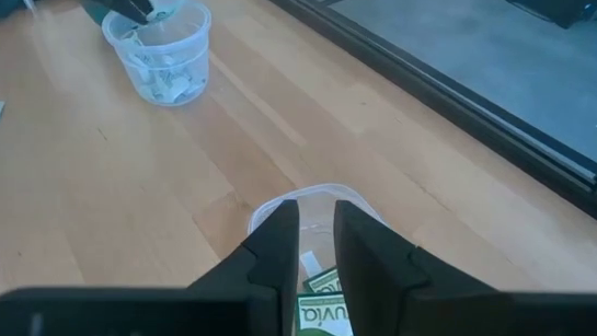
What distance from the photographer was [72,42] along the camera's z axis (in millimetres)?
474

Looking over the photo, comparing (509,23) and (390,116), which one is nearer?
(390,116)

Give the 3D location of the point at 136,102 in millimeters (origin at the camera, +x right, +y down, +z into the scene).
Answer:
(-188, -76, 401)

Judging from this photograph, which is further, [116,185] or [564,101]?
[564,101]

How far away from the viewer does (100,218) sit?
30.3cm

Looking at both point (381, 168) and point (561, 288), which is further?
point (381, 168)

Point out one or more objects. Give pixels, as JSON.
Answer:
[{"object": "clear shallow bin", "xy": [307, 199]}]

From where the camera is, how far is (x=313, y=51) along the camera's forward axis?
488 millimetres

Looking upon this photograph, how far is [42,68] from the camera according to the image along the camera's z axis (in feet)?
1.419

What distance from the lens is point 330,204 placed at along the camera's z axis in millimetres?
325

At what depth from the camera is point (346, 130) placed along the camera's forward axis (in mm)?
393

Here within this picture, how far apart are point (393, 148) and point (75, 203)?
31.5 centimetres

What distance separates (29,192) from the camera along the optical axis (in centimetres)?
31.4

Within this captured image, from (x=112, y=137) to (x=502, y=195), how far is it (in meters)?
0.395

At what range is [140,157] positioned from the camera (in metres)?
0.350

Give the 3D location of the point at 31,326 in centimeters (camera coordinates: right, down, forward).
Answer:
(-2.6, 1.6, 3.3)

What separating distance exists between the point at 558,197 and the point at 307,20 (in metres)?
0.386

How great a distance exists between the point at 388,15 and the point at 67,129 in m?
2.361
